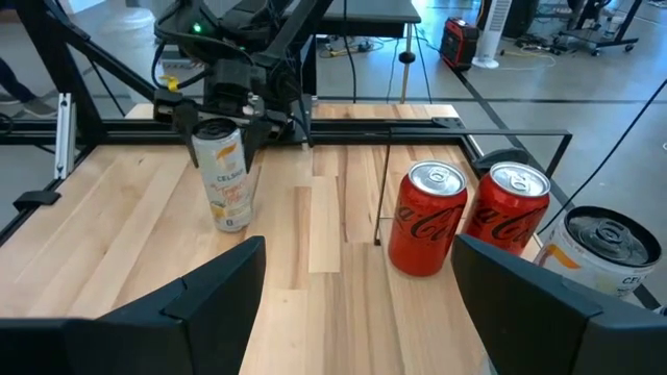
To separate the grey can @ <216, 134> from the gripper, is it good advice to move the grey can @ <216, 134> toward the camera image's right?

no

From the camera's angle, does the red can @ <431, 193> head right if it's pushed at the grey can @ <216, 134>?

no

Which side of the photo, top or bottom, should a crop start from so that the grey can @ <216, 134> disappears before the red can @ <431, 193>?

top

